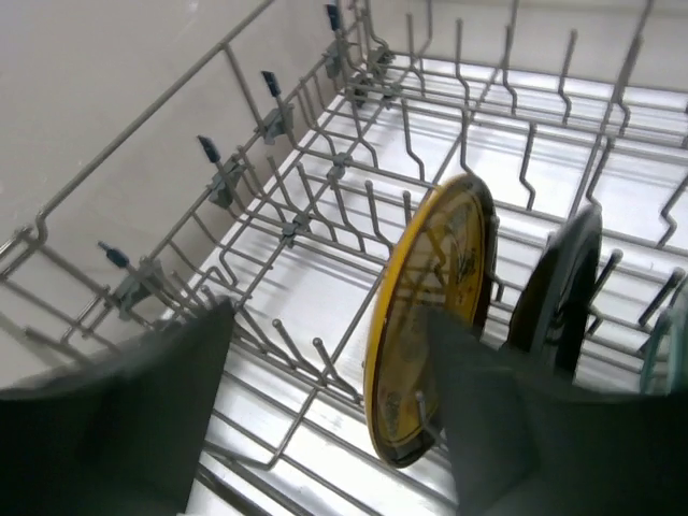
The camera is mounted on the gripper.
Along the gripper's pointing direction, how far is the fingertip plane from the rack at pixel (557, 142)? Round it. 10 inches.
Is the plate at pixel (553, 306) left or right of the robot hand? Right.
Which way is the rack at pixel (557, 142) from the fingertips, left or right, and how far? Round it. 8 inches to the right.
